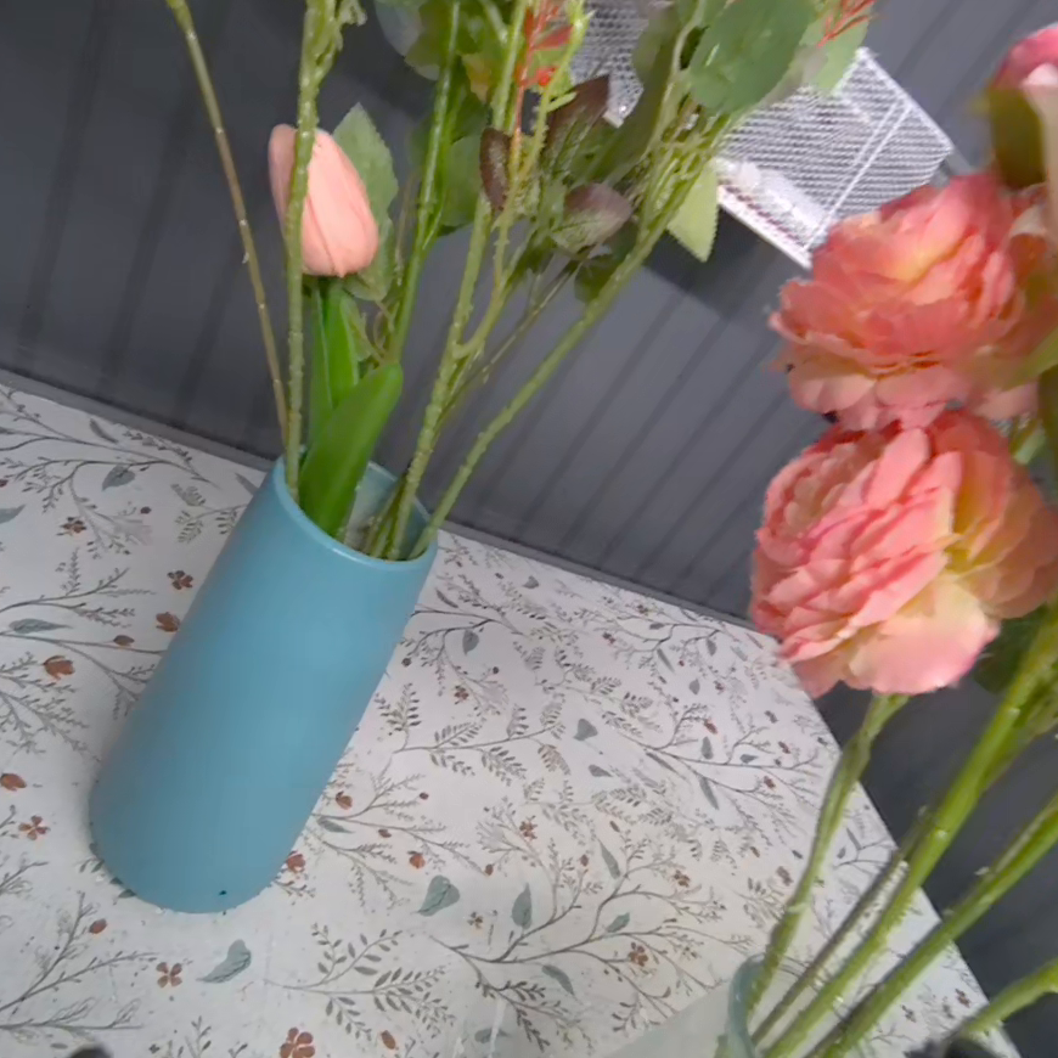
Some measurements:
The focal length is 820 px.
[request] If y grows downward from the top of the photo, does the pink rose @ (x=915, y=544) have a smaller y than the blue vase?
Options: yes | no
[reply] yes
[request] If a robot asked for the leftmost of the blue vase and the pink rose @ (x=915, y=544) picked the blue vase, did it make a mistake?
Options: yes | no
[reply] no
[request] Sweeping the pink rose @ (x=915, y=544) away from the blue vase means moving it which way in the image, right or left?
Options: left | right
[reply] right
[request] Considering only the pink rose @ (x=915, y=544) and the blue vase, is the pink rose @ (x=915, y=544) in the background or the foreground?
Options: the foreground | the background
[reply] the foreground
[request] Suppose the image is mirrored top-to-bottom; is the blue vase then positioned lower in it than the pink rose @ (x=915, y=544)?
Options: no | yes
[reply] no
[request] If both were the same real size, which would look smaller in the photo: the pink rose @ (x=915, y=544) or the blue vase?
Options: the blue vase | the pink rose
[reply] the blue vase
